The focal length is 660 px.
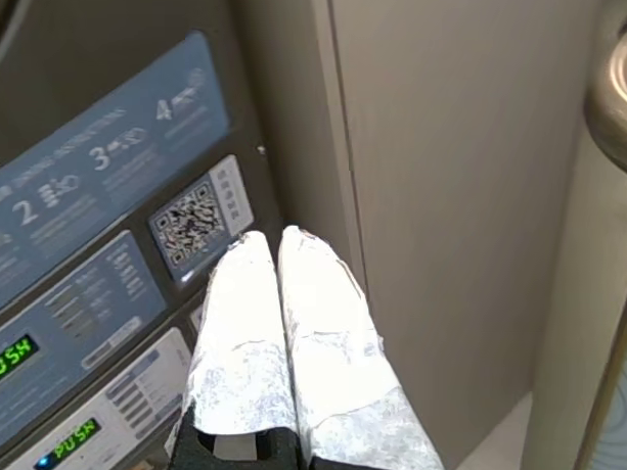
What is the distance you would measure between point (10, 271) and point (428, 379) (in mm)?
802

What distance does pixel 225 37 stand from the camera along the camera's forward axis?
0.56m

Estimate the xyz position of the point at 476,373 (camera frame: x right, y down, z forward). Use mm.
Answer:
(301, 263, 1304)

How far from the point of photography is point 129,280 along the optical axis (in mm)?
563

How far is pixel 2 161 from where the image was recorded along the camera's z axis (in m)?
0.44

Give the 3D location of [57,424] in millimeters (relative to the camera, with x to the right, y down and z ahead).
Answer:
(-228, 169, 565)

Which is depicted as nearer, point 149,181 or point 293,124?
point 149,181

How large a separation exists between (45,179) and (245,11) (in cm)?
24.7

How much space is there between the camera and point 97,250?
1.723ft

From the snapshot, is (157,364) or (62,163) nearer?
(62,163)

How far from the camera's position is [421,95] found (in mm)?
768

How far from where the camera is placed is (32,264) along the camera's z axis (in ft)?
1.58

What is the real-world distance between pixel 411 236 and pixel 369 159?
0.18m

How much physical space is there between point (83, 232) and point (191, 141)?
0.12m

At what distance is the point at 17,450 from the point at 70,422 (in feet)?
0.17

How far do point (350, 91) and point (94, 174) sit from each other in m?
0.28

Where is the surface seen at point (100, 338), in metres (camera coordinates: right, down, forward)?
(-0.186, 0.090, 0.563)

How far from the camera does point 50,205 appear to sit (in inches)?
18.80

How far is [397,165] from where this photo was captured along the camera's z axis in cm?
79.2

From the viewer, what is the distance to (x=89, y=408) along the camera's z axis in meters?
0.59

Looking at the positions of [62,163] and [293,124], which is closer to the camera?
[62,163]
